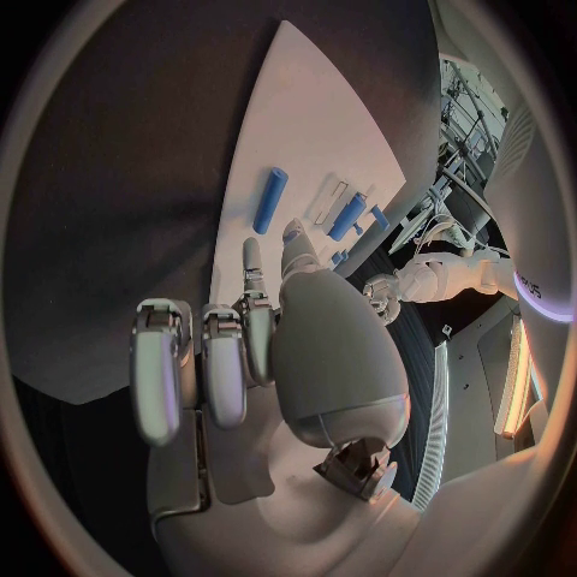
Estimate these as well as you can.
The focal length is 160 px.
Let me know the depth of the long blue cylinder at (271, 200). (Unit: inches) About 4.8 inches.
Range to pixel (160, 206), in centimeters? Somewhere near 8.7 centimeters.
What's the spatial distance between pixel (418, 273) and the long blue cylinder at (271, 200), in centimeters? 44.6 centimeters or so.
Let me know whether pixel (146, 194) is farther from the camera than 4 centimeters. Yes
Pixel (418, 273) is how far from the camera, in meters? Depth: 0.354 meters.
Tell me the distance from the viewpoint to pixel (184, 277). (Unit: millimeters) 150 millimeters from the camera.
